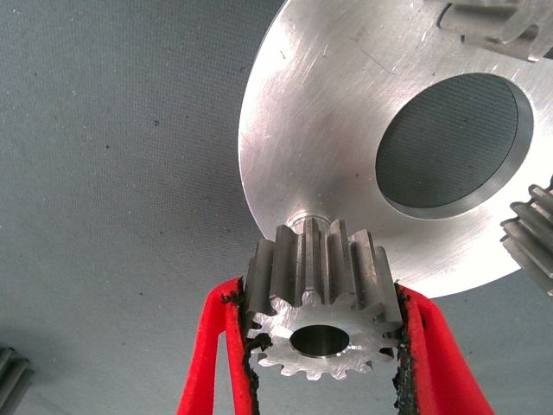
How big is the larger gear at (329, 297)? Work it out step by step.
True size ≈ 3.7 cm
Opposite edges: (244, 300), (395, 296)
Apparent size = √((395 - 244)² + (300 - 296)²) = 151 px
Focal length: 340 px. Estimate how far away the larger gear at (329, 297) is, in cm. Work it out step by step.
Depth = focal length · true size / apparent size = 340 · 3.7 / 151 = 8.3 cm
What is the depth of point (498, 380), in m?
0.208
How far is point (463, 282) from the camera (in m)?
0.150
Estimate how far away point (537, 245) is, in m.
0.115
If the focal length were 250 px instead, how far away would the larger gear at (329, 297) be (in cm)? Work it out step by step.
Depth = focal length · true size / apparent size = 250 · 3.7 / 151 = 6.1 cm
